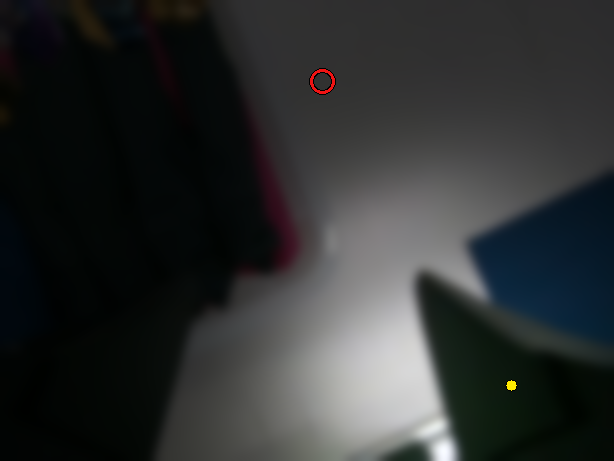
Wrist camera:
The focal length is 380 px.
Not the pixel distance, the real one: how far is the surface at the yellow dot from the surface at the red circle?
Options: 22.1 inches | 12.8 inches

12.8 inches

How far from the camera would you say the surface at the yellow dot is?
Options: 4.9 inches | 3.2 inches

3.2 inches

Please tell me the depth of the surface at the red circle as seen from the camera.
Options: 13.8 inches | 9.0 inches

13.8 inches

